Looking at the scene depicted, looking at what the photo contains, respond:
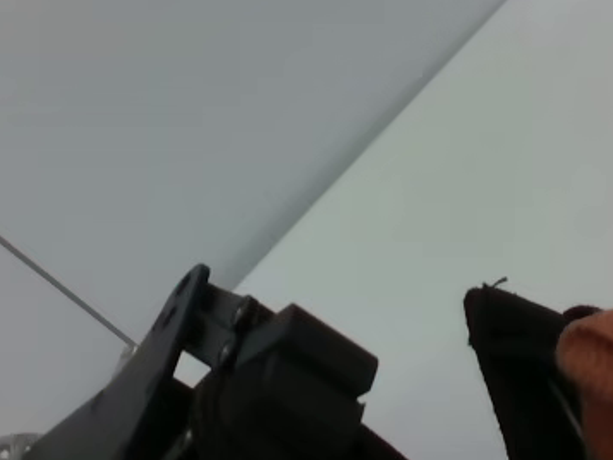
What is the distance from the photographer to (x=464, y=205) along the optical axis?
59.9 cm

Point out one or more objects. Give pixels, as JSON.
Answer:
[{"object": "black fabric", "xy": [538, 364]}]

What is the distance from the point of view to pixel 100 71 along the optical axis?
0.645 meters

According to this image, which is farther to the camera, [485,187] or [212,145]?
[212,145]

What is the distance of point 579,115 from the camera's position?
0.583 m

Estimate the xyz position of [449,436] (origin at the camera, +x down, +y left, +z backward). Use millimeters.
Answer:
(96, -66, -489)

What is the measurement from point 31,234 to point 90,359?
0.100 meters

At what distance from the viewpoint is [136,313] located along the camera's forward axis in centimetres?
71.3

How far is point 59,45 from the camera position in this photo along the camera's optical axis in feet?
2.066

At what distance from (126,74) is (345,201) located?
16.5 centimetres

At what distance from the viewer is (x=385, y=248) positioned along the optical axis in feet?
2.043

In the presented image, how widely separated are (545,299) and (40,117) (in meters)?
0.327

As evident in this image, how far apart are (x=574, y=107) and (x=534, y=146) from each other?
3.2cm

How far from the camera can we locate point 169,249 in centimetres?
70.7

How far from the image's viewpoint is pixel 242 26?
0.673 meters

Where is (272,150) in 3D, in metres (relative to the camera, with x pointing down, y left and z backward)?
(-0.055, 0.024, -0.712)

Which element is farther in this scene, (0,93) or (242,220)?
(242,220)
